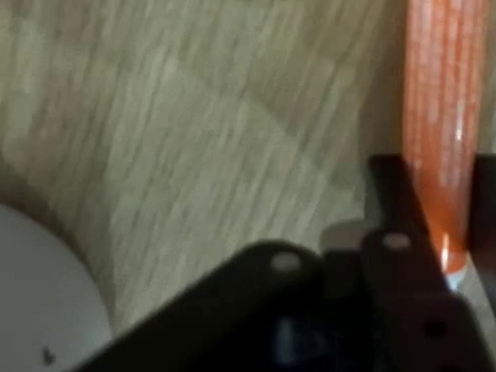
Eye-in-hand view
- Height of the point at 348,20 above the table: 0.0 in
